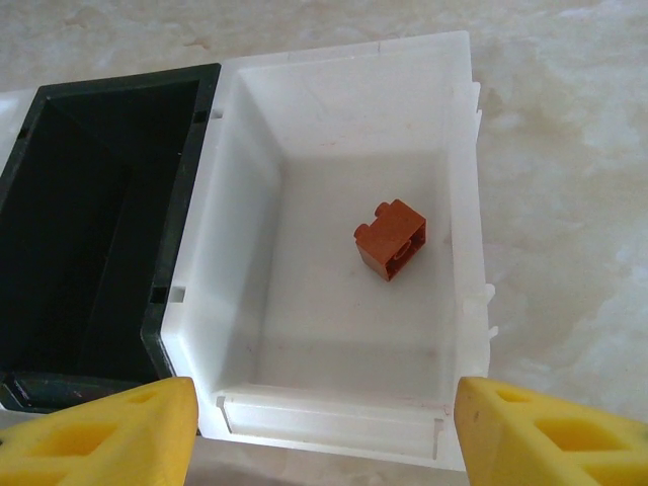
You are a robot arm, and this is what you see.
For a narrow frame that holds only half the photo, right or left, which half should go in so the part of the black tray near (101, 203) is included?
Left
If you ran np.fliplr on the photo, which side would the black tray near (101, 203) appear on, left or right?
Right
